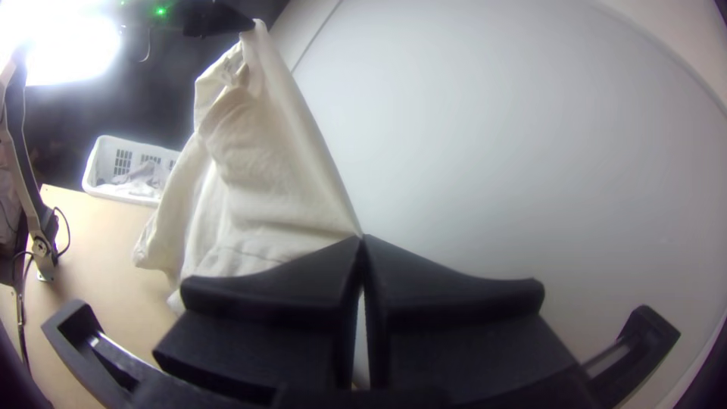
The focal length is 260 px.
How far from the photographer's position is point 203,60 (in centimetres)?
111.7

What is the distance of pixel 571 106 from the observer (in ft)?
1.424

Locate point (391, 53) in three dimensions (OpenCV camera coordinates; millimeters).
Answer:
(84, -377, 752)

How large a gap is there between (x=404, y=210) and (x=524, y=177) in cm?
30.1

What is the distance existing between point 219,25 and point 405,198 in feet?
1.799

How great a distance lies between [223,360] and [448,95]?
68.3 centimetres

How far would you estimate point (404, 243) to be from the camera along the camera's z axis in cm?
62.4

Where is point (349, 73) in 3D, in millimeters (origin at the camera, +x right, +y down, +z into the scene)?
(-50, -341, 837)

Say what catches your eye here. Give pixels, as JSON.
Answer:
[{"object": "t-shirt", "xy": [265, 167]}]

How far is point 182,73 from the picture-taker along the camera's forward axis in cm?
106.5

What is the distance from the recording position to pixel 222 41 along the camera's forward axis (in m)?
1.143

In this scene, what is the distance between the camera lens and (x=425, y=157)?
0.635m

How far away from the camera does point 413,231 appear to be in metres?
0.616

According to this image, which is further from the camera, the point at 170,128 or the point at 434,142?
the point at 170,128

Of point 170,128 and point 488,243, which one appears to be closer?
point 488,243

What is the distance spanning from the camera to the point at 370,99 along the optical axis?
76.4 centimetres

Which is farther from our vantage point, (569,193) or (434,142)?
(434,142)

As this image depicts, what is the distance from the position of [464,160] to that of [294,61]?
0.860 m
